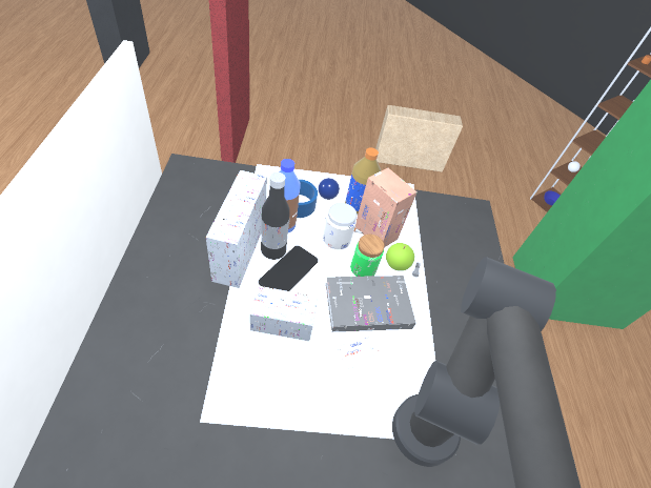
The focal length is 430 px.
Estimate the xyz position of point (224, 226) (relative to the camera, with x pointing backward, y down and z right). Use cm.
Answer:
(-84.3, -3.4, -19.9)

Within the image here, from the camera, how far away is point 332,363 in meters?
0.859

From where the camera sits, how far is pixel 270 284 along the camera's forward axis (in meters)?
0.946

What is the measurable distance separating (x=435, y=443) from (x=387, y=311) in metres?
0.278

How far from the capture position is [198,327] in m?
0.871

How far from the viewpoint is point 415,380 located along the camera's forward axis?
2.819 feet

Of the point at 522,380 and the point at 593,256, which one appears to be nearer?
the point at 522,380

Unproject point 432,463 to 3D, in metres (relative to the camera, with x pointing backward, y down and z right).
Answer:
(-0.736, 0.377, 0.184)

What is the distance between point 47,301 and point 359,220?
67.7 centimetres

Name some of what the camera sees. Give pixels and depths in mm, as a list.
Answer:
- box [283,313]: 837 mm
- ball [328,188]: 1103 mm
- jar [367,256]: 929 mm

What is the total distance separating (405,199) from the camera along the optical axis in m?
0.943

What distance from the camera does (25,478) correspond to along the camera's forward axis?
26.53 inches

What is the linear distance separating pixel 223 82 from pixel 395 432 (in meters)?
1.671

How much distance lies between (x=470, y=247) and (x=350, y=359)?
45.9cm

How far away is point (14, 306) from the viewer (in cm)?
67.8

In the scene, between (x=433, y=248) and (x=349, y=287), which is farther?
(x=433, y=248)

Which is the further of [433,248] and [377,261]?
[433,248]

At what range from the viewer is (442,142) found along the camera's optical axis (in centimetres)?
236.1
